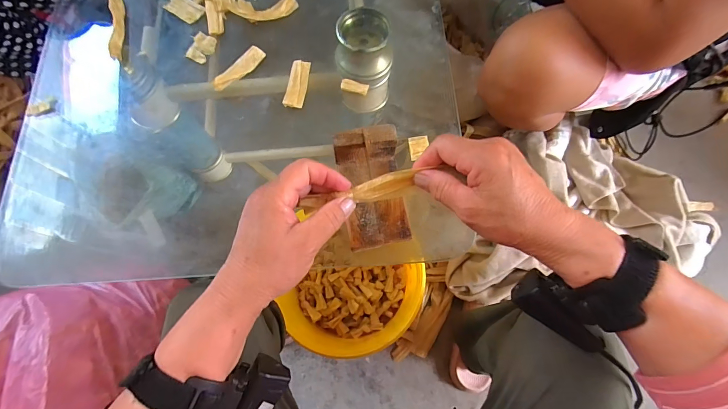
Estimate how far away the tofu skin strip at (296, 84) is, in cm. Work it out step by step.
Opposite edges: (303, 61), (291, 107)
Real span: about 5.7 cm
Span in the image = sqrt((303 - 291)^2 + (107 - 61)^2) = 48 px
Focal length: about 350 px
Depth = focal length * real span / span in the image = 350 * 5.7 / 48 = 41.6 cm
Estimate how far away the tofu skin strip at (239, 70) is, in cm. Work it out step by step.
Opposite edges: (215, 90), (261, 50)
Real span: about 7.3 cm
Span in the image = sqrt((261 - 215)^2 + (90 - 50)^2) = 61 px
Depth = focal length * real span / span in the image = 350 * 7.3 / 61 = 41.9 cm
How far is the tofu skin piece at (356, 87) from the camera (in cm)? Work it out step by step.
Opposite edges: (340, 83), (368, 90)
Real span: about 3.4 cm
Span in the image = sqrt((368 - 340)^2 + (90 - 83)^2) = 29 px
Depth = focal length * real span / span in the image = 350 * 3.4 / 29 = 41.0 cm
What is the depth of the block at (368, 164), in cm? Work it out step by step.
Opposite edges: (363, 127), (380, 246)
Real span: about 11.5 cm
Span in the image = sqrt((380 - 363)^2 + (246 - 127)^2) = 120 px
Depth = focal length * real span / span in the image = 350 * 11.5 / 120 = 33.5 cm
